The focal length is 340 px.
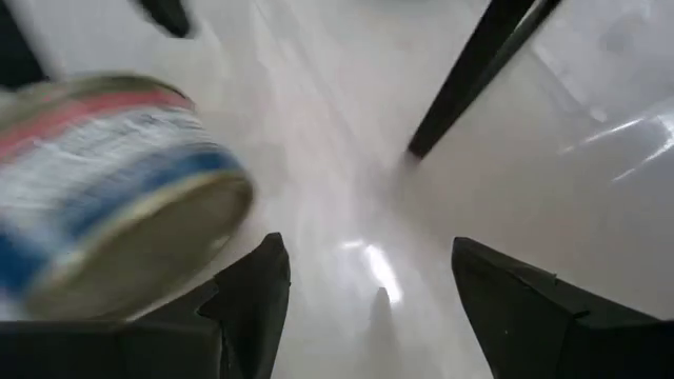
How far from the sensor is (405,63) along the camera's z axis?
22.0cm

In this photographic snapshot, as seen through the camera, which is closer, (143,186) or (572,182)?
(143,186)

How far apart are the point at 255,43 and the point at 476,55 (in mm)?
146

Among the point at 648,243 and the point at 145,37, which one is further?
the point at 145,37

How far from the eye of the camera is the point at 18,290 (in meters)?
0.077

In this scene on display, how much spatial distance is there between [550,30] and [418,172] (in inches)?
6.44

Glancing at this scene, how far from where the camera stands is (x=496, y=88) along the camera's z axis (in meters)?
0.218

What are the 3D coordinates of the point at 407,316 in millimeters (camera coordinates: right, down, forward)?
(31, 58, 158)

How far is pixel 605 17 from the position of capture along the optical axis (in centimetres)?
25.7

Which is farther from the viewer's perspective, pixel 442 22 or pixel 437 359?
pixel 442 22

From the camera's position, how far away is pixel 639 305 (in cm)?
17.0

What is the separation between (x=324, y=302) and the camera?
15.7cm

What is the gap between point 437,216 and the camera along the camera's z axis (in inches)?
7.08

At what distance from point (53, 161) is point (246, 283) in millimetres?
56

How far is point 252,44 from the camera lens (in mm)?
215

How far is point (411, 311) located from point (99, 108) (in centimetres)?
14.3

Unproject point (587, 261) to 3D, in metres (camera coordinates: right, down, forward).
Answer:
(0.129, 0.037, 0.177)

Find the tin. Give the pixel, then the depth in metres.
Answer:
[106, 190], 0.081 metres
